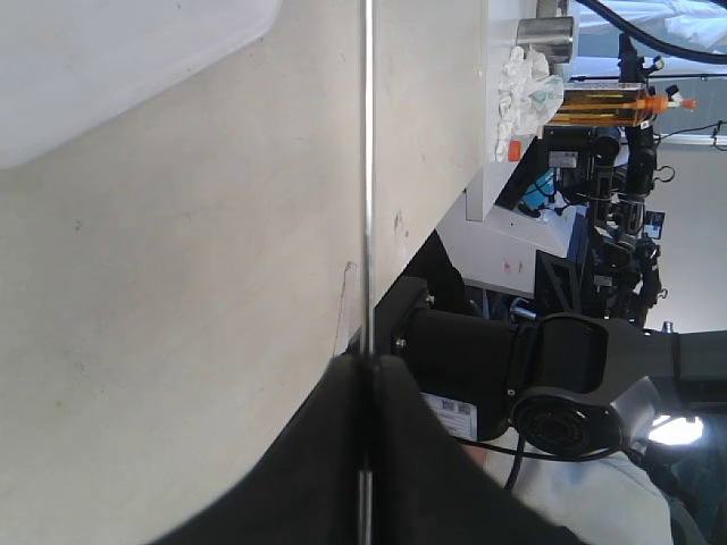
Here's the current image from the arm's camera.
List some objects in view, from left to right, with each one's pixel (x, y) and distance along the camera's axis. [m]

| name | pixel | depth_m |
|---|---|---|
| white plastic container | [67, 68] | 0.182 |
| crumpled white tissue | [531, 97] | 0.896 |
| metal cup | [552, 36] | 0.881 |
| orange transparent bottle | [625, 105] | 1.099 |

